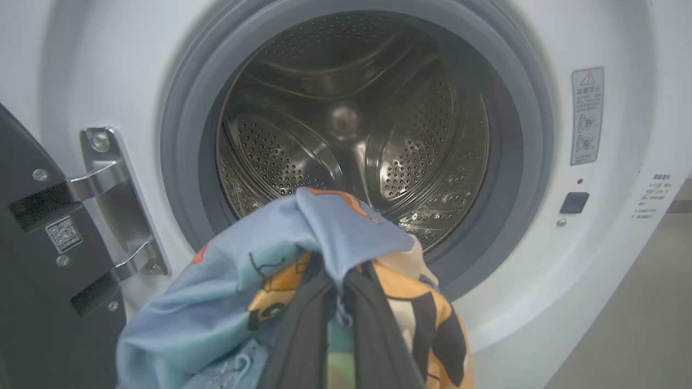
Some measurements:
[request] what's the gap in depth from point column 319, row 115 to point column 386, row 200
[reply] 11.0 centimeters.
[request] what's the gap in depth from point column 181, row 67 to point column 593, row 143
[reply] 4.9 centimeters.
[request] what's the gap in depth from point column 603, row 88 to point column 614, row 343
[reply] 39.9 centimeters.
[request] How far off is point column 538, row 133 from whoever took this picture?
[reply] 20.6 centimeters.
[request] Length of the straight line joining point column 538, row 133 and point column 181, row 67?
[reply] 25.7 centimeters.
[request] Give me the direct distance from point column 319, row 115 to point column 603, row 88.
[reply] 38.4 centimeters.
